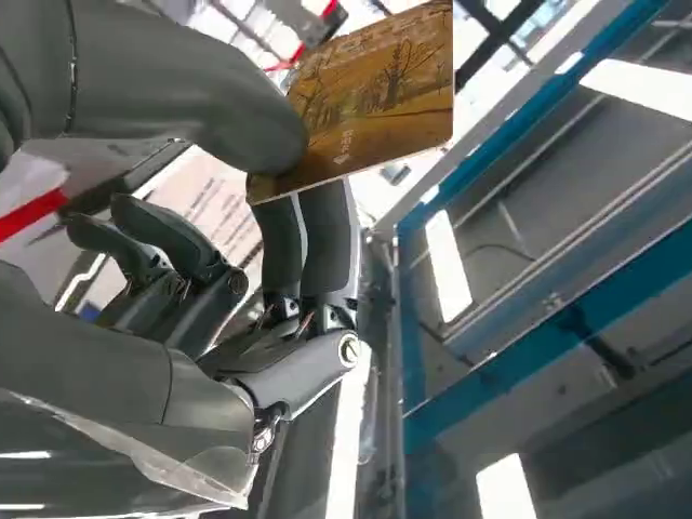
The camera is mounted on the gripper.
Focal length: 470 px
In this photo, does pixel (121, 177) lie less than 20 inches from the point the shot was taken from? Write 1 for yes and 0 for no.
0
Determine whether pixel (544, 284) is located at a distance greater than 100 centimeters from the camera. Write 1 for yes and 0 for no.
1
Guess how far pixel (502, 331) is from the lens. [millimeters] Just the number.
2508
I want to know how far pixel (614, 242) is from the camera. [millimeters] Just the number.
2187
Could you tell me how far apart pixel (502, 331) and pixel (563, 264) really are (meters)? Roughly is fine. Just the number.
0.47
